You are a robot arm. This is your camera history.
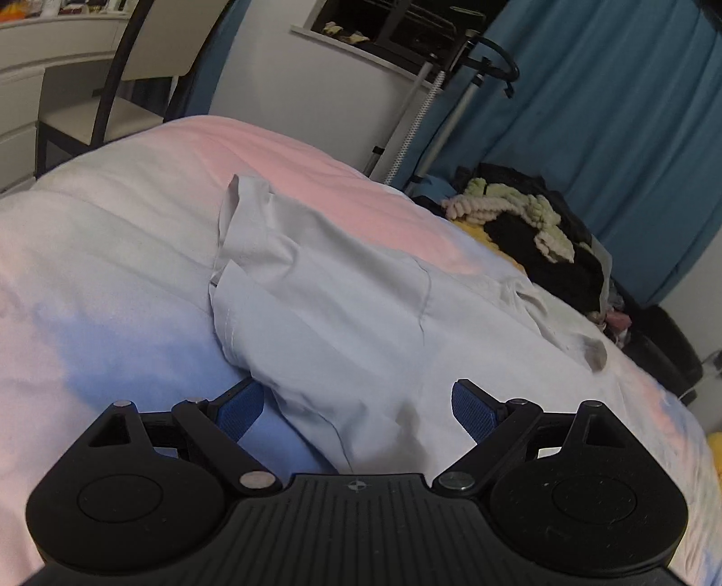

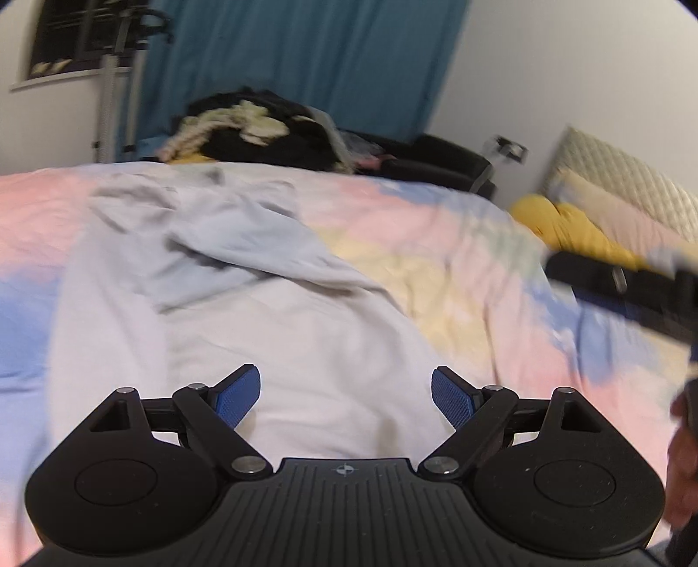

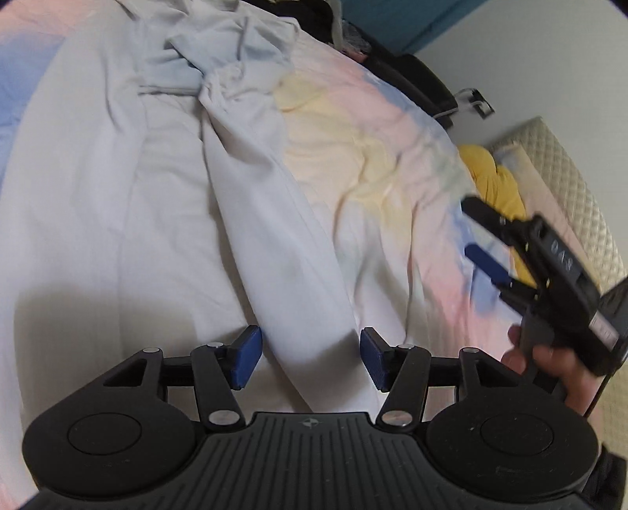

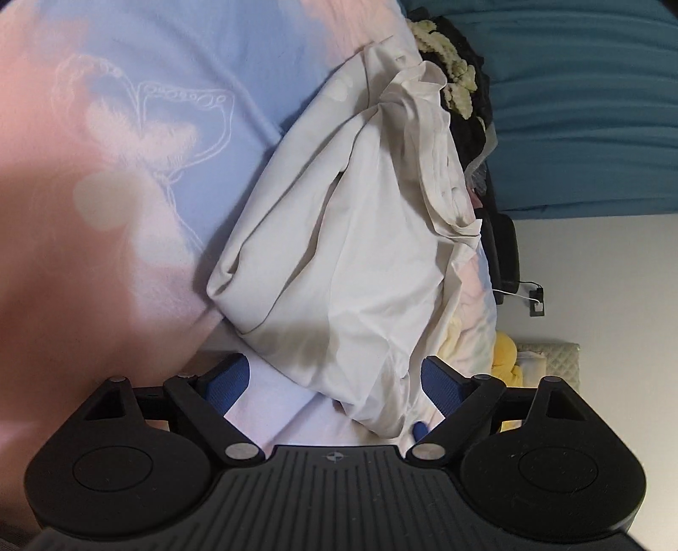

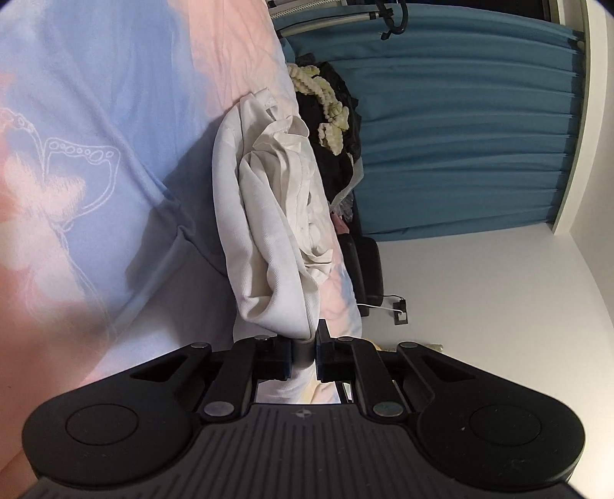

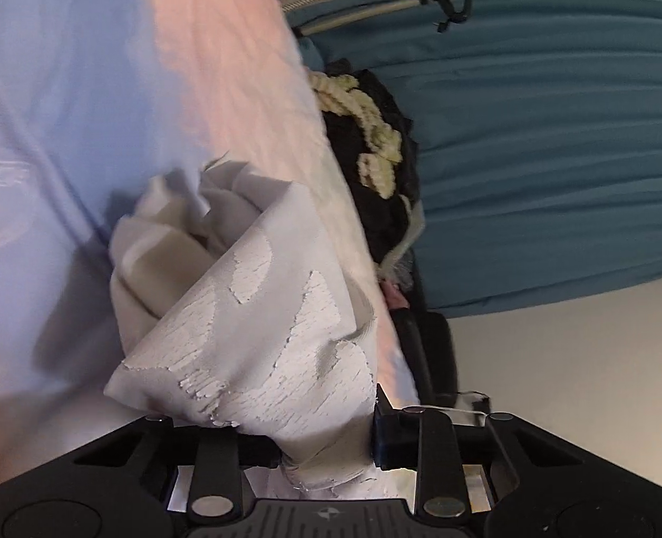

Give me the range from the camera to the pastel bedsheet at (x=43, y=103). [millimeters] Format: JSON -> {"result_mm": 134}
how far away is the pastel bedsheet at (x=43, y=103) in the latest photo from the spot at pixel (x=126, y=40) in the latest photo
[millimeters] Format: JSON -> {"result_mm": 91}
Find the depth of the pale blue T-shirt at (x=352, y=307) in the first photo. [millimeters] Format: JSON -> {"result_mm": 232}
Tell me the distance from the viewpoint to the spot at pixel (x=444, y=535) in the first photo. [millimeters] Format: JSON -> {"result_mm": 49}
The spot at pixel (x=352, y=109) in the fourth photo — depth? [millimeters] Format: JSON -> {"result_mm": 217}
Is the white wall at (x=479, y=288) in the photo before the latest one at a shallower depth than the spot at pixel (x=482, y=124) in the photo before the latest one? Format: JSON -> {"result": false}
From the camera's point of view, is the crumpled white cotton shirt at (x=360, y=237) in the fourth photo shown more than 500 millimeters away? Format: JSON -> {"result": false}
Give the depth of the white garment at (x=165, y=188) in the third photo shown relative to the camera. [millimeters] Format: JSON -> {"result_mm": 167}
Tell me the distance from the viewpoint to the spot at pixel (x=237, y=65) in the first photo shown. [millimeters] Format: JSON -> {"result_mm": 1209}
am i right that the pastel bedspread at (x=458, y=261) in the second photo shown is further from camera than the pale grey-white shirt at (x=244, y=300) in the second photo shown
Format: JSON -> {"result": true}
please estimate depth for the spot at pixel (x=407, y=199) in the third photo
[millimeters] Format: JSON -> {"result_mm": 445}
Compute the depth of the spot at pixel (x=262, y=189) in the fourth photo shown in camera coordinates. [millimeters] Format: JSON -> {"result_mm": 148}
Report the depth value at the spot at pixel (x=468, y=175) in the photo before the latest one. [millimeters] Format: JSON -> {"result_mm": 1672}
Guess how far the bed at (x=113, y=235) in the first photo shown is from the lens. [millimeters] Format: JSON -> {"result_mm": 180}
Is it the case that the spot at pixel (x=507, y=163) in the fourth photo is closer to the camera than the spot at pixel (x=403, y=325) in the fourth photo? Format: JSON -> {"result": false}
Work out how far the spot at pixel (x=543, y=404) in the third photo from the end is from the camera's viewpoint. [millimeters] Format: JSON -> {"result_mm": 68}
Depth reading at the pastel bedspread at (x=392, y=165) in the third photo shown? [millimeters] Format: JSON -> {"result_mm": 442}
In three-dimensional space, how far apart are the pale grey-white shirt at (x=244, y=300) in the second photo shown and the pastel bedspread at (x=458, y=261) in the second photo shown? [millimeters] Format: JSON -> {"result_mm": 373}
